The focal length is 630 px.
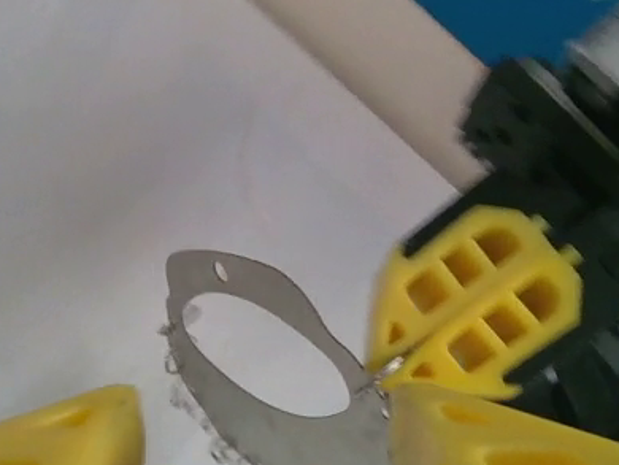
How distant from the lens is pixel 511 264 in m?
0.174

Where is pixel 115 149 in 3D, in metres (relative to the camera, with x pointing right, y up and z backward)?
(-0.156, 0.066, -0.485)

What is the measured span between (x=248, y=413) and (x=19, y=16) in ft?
1.247

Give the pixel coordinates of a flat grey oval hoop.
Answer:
(280,383)

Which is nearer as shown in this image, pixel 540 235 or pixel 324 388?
pixel 540 235

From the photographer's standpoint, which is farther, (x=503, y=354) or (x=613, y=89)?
(x=503, y=354)

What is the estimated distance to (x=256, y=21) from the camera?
745mm

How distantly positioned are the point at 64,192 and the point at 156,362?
13.8 cm

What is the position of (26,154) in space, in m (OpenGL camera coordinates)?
(-0.204, 0.056, -0.430)

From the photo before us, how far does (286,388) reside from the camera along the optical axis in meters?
0.450

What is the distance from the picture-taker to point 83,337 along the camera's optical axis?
379 millimetres

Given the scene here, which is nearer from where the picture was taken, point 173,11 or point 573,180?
point 573,180

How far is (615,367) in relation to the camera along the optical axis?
0.214m

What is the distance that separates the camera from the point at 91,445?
0.073 metres

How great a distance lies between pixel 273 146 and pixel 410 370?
1.492ft

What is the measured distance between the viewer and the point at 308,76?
736mm

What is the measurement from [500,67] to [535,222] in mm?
47

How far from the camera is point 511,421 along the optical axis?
8.0 cm
